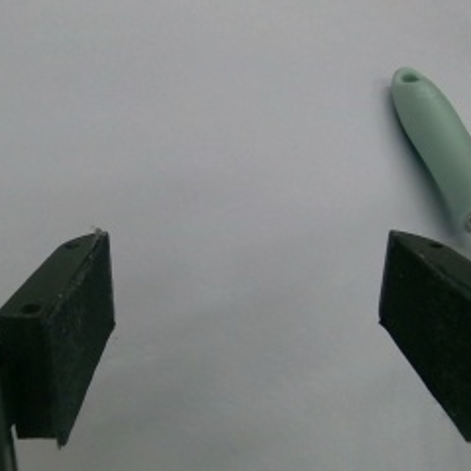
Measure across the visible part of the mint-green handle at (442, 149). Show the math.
Real span: about 2.3 cm
Endpoints: (427, 159), (468, 133)
Span in pixels = sqrt((468 - 427)^2 + (159 - 133)^2) = 49 px
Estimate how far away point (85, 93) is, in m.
0.221
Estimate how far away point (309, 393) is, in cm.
14.0
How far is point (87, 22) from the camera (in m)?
0.264
